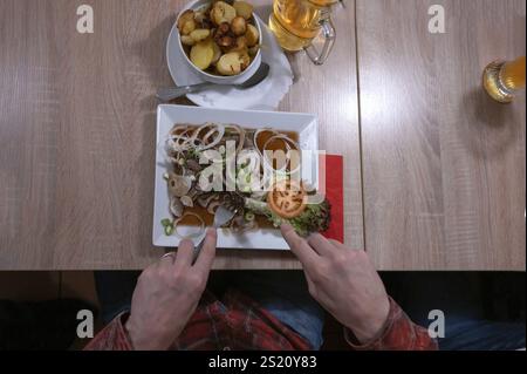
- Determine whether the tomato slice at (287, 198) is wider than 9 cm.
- no
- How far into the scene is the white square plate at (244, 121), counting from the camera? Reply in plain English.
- Somewhere near 104.0 cm.
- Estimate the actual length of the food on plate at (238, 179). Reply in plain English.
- Looks like 27.9 cm.
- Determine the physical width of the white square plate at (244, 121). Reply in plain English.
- Something like 27.7 cm.
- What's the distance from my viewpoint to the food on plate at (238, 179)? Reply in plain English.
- Close to 102.1 cm.
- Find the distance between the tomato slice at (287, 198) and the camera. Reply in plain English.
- Somewhere near 103.4 cm.
